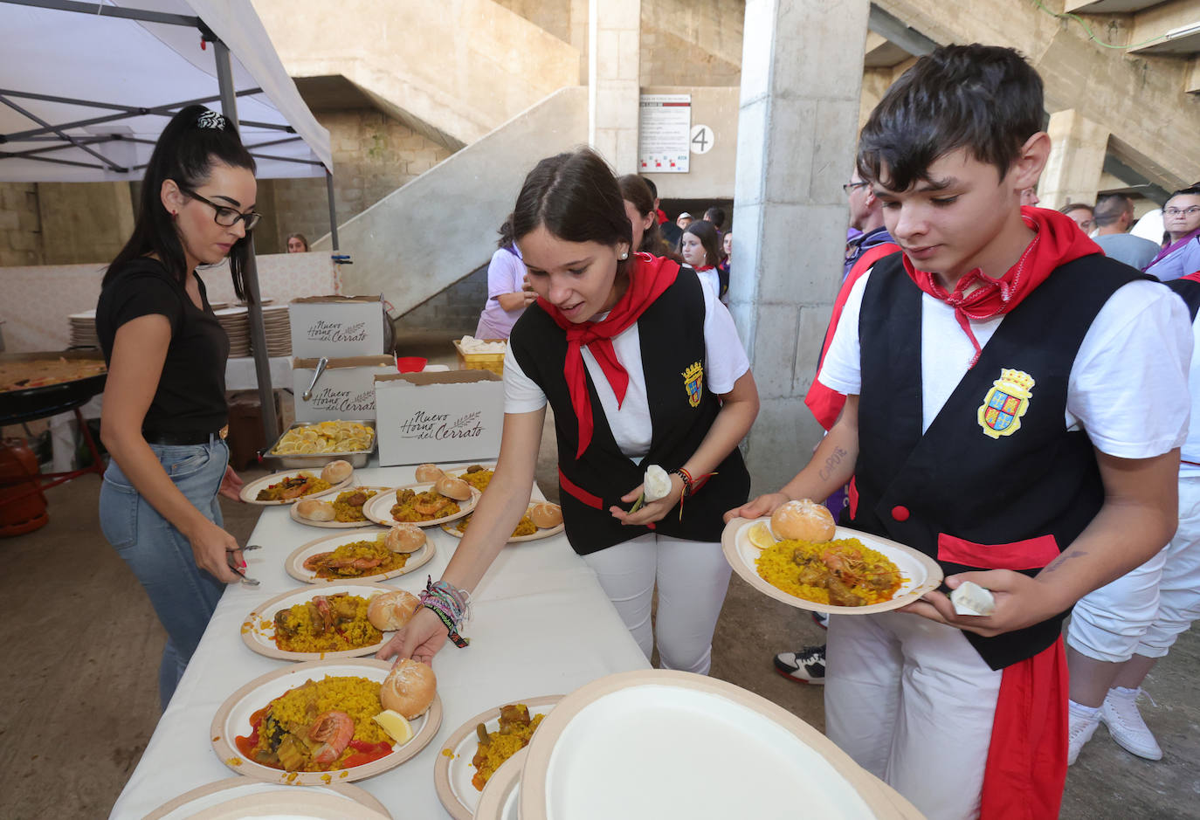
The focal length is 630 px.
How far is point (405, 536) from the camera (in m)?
1.648
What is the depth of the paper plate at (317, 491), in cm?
212.7
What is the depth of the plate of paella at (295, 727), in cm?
98.6
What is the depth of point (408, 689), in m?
1.033
